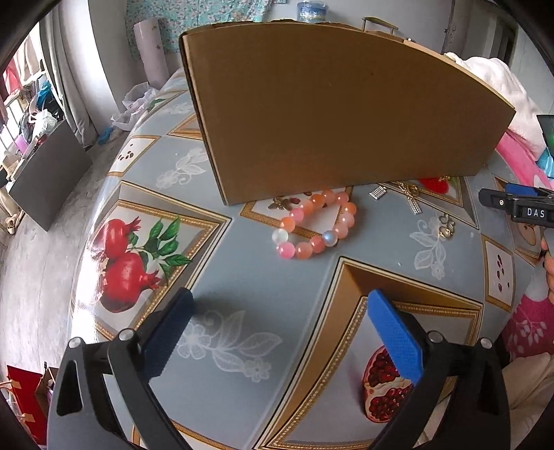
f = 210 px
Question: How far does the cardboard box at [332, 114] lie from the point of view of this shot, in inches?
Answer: 3.9

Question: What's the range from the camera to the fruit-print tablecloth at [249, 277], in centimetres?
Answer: 12.0

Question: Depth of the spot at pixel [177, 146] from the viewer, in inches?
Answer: 7.4

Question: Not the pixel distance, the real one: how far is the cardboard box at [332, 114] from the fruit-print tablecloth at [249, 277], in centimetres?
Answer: 10.3

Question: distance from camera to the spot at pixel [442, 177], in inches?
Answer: 6.5

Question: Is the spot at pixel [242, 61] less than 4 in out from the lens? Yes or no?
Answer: Yes.

